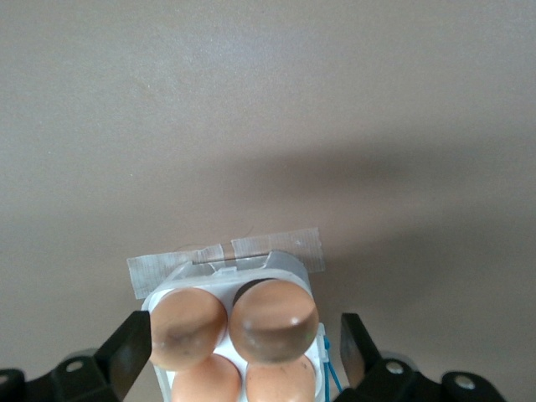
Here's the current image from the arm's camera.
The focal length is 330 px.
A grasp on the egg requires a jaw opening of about 4.6 cm.
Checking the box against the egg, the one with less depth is the egg.
